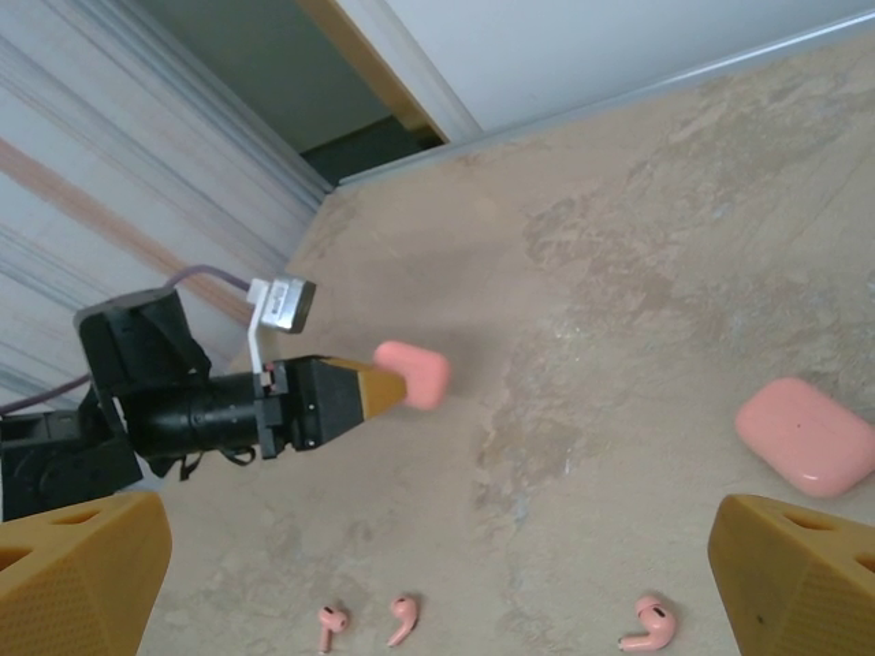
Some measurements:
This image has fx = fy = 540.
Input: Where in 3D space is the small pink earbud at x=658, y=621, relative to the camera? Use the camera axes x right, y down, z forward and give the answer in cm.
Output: (11.2, 14.8, 26.7)
